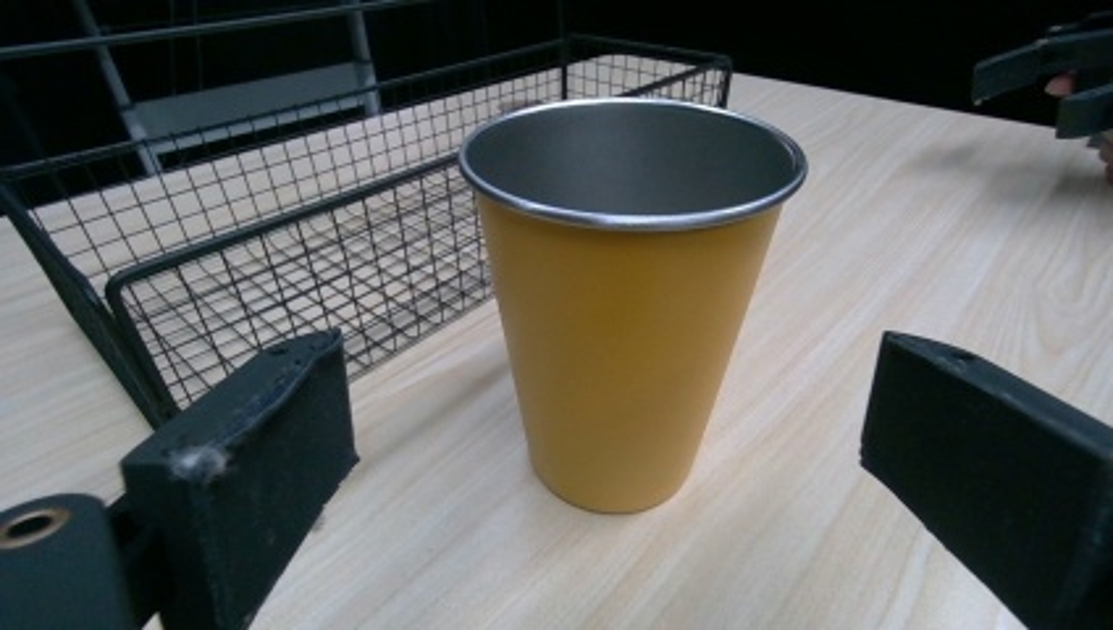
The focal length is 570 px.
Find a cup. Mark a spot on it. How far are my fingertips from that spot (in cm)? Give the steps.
Where the fingertips would meet: pixel (605, 353), depth ~ 11.4 cm
Cup: pixel (631, 303), depth ~ 12.5 cm
Ahead = object depth - fingertip depth = 12.5 - 11.4 = 1.1 cm
Right of the fingertips ~ 0.7 cm
Down from the fingertips ~ -1.0 cm
Distance = sqrt(ahead**2 + right**2 + down**2) = sqrt(1.1**2 + 0.7**2 + (-1.0)**2) = 1.6 cm
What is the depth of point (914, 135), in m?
0.477
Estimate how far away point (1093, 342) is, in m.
0.253
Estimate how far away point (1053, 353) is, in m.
0.248
